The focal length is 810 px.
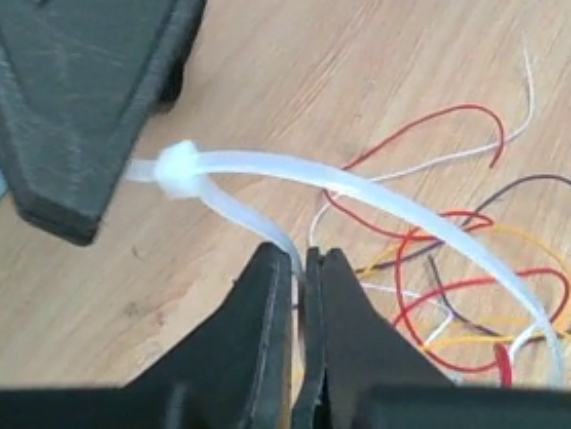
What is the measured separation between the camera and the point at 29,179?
120 millimetres

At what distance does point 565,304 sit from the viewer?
0.380 meters

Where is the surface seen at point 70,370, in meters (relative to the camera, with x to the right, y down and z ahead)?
(-0.114, 0.083, 0.433)

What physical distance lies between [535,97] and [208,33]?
0.275 m

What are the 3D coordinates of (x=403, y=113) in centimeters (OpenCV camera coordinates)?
(7.5, -6.4, 50.9)

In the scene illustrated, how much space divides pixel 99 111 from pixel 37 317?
36.6cm

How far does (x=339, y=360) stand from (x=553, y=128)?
409mm

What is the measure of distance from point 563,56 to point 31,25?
0.444m

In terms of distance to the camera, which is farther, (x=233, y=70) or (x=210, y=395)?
(x=233, y=70)

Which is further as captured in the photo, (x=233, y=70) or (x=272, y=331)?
(x=233, y=70)

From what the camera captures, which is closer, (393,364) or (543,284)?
(393,364)

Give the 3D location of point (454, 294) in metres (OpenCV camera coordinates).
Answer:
(0.085, 0.040, 0.402)

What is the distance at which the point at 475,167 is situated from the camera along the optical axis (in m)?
0.459

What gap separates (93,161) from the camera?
125 millimetres

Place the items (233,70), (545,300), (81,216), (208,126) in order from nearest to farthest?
(81,216), (545,300), (208,126), (233,70)

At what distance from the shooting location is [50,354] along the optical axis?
0.445 meters

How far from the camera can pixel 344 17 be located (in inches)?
23.82

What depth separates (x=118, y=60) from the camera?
0.132 meters

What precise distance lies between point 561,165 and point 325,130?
5.94 inches

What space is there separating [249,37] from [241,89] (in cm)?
6.7

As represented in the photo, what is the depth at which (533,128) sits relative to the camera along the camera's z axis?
46.9 centimetres

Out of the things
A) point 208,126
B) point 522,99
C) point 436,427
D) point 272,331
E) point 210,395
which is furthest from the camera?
point 208,126

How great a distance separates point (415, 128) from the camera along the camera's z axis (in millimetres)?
497
